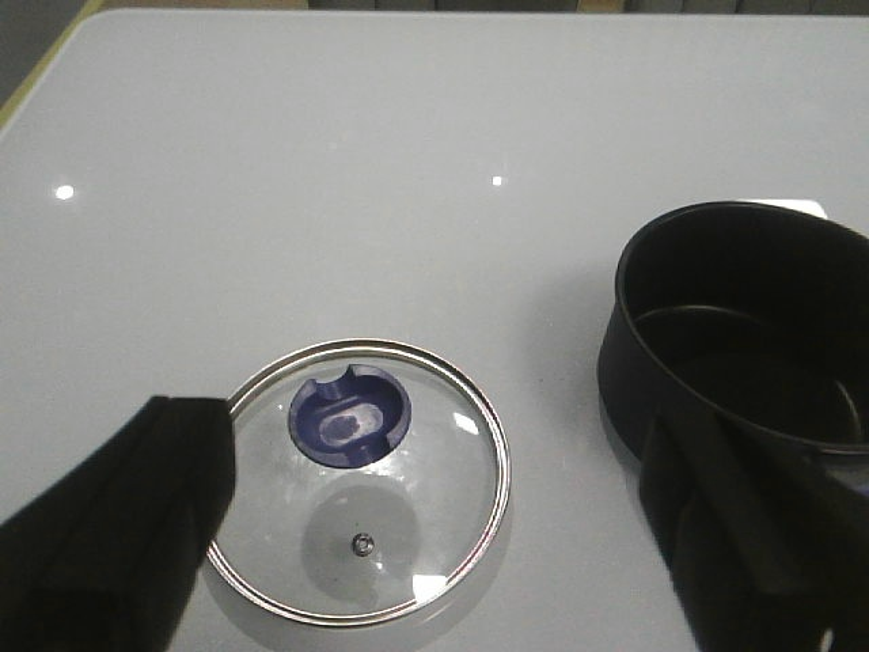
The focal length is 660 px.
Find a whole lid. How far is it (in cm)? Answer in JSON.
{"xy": [336, 539], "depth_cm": 34.7}
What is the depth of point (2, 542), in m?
0.073
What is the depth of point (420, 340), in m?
0.440
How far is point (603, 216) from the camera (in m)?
0.531
